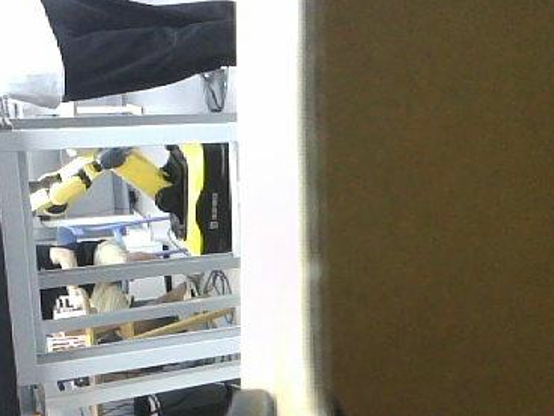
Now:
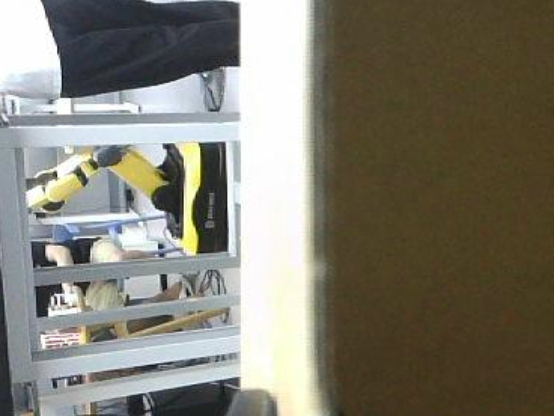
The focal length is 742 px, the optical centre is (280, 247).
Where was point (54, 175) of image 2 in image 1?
[58, 178]
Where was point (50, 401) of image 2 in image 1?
[57, 403]
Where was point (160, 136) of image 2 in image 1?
[162, 137]
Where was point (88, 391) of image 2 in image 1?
[94, 392]
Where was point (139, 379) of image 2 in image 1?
[145, 380]
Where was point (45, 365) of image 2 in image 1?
[51, 367]
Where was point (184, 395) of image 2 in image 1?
[190, 396]
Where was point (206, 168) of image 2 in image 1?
[209, 168]
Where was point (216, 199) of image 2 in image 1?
[219, 200]
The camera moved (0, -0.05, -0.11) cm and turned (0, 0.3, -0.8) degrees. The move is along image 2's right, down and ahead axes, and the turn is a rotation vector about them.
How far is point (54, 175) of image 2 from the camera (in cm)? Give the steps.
Match in image 1: (58, 178)
Lens distortion: small
Without the rotation = (58, 178) rotated by (0, -0.3, 0.8) degrees = (55, 175)
Disparity in x = 55 − 54 = 1 px, too small to triangulate
Depth by eye ≈ 352.8 cm
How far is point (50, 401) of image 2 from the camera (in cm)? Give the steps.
Match in image 1: (57, 403)
Lens distortion: small
Without the rotation = (57, 403) rotated by (0, -0.3, 0.8) degrees = (51, 400)
Disparity in x = 51 − 50 = 1 px, too small to triangulate
Depth by eye ≈ 169.6 cm
